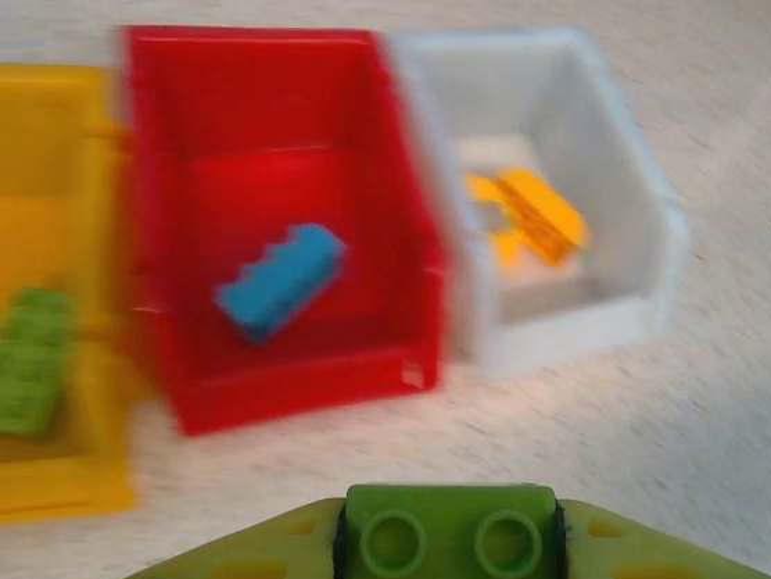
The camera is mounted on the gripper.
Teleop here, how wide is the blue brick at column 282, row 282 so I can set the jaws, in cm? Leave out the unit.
3.6

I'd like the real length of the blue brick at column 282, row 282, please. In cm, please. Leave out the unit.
6.6

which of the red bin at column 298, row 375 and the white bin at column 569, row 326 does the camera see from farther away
white bin

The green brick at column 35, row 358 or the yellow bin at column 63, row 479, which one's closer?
yellow bin

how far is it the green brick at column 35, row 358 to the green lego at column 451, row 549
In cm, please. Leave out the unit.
23.3

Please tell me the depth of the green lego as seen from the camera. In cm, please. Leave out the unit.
8.1

